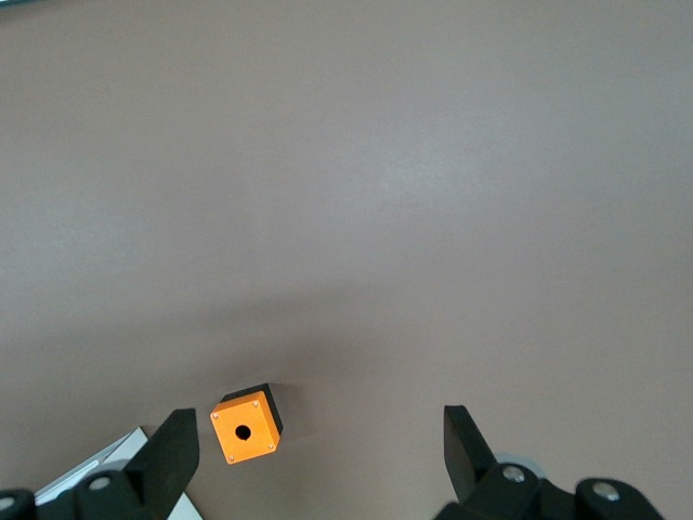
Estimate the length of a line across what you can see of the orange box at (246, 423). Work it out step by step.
Real size ≈ 8.8 cm
Opposite edges: (217, 434), (279, 413)
Size in the image = √((279 − 217)² + (434 − 413)²) = 65 px
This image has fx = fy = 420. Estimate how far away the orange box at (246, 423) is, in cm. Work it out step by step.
Depth = focal length × real size ÷ size in the image = 420 × 8.8 ÷ 65 = 56.9 cm
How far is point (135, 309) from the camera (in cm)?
62.0
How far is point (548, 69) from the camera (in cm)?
57.2
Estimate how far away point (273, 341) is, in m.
0.620
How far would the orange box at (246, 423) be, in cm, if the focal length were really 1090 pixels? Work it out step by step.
Depth = focal length × real size ÷ size in the image = 1090 × 8.8 ÷ 65 = 147.6 cm
